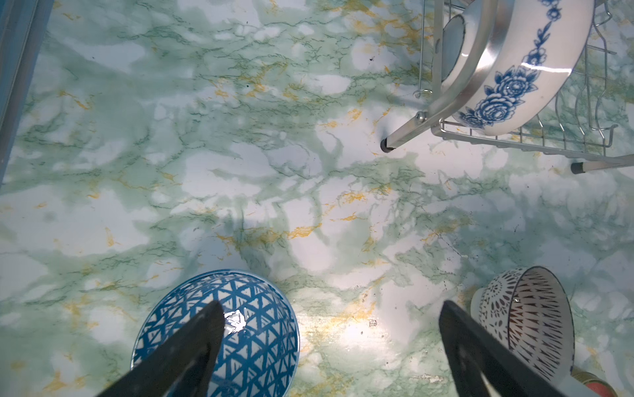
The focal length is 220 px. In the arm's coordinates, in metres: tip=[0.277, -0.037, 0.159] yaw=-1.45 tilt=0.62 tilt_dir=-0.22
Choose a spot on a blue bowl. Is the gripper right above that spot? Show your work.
Blue bowl: pixel (256, 364)
Where the gripper would land: (294, 253)
Gap right in the picture ≈ -0.037 m
Gap up in the picture ≈ -0.091 m
Picture right, in the arm's axes = (cos(yaw), sin(yaw)) = (cos(-1.45), sin(-1.45)) = (0.121, -0.993)
Picture up, in the arm's axes = (-sin(yaw), cos(yaw)) = (0.993, 0.121)
Move = gap right × picture right + gap up × picture up = -0.037 × (0.121, -0.993) + (-0.091) × (0.993, 0.121) = (-0.095, 0.026) m
Target = tip + move = (0.277, -0.037) + (-0.095, 0.026) = (0.182, -0.011) m
Length of the move = √((-0.095)² + 0.026²) = 0.098 m
Lined up (within 0.02 m)? 0.098 ≥ 0.02, so no
